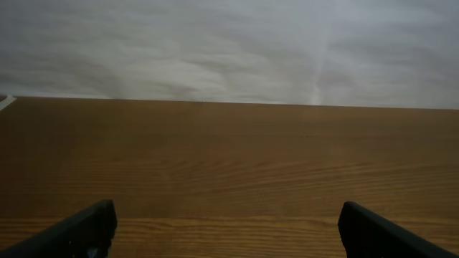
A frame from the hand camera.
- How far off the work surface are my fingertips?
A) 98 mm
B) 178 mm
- B
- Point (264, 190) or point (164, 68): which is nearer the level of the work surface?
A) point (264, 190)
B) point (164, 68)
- A
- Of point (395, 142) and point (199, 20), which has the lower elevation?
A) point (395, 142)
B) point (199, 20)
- A
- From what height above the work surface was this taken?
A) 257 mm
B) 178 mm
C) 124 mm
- A
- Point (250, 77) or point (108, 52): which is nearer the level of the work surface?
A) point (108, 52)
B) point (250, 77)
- B
